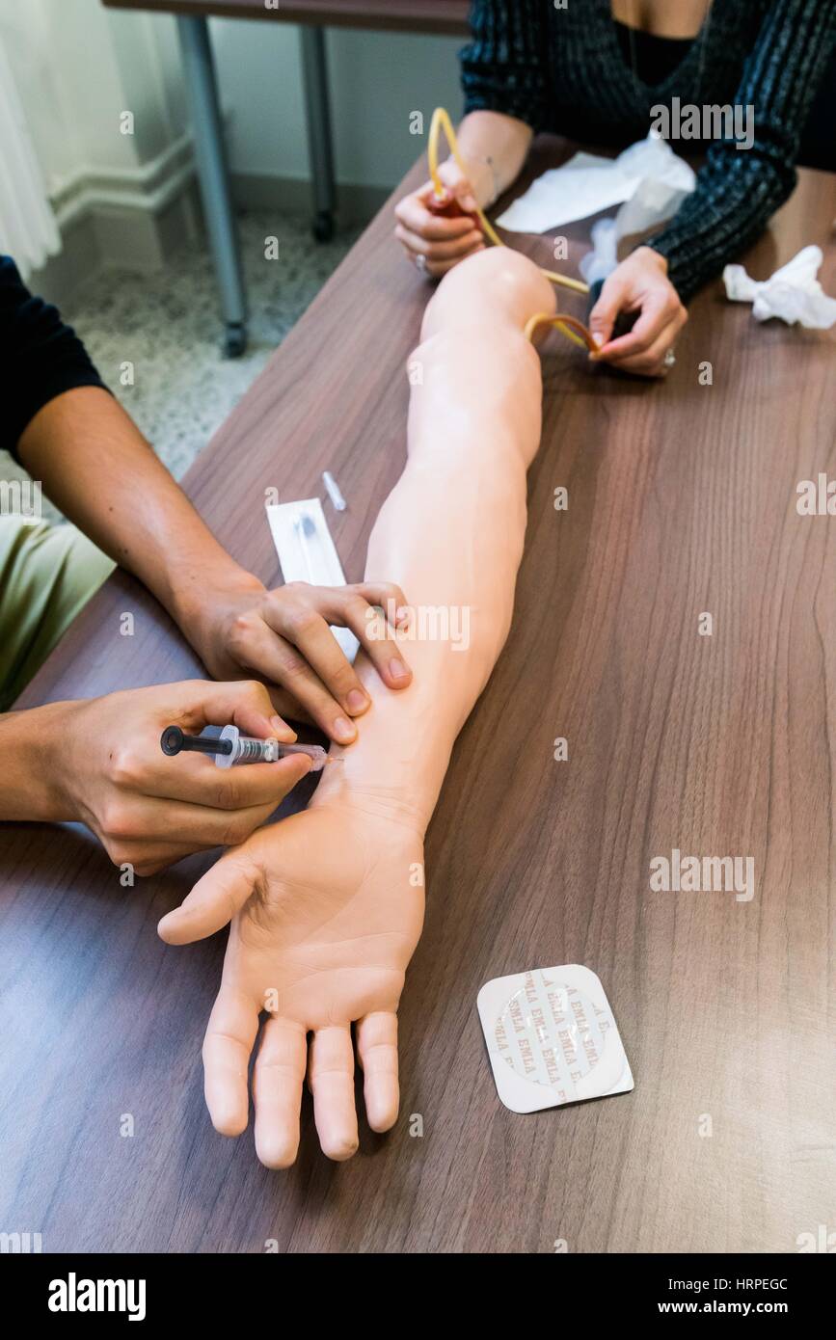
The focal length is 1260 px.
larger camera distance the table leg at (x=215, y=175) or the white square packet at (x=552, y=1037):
table leg
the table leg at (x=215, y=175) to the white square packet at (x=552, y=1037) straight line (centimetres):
151
